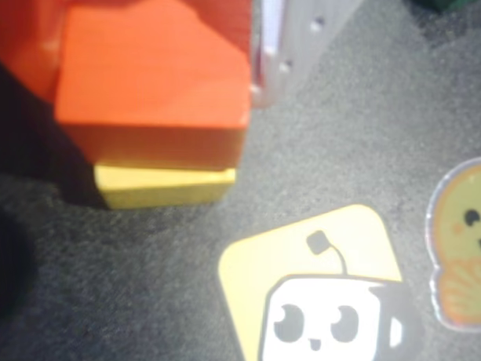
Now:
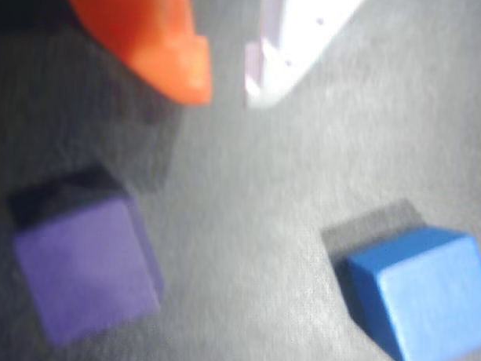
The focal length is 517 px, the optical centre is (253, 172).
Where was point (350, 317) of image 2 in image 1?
out of view
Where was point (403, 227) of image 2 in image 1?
out of view
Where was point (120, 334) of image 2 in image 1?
out of view
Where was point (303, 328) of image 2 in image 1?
out of view
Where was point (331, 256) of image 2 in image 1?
out of view
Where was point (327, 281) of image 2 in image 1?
out of view
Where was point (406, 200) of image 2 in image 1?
out of view
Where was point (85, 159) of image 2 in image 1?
out of view
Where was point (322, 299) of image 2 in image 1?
out of view
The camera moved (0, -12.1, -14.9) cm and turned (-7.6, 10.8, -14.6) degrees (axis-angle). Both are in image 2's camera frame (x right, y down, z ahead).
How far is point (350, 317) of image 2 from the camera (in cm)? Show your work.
Match in image 1: out of view, so can't triangulate
Depth ~ 15.2 cm
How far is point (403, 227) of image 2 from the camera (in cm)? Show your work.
Match in image 1: out of view, so can't triangulate
Depth ~ 15.5 cm
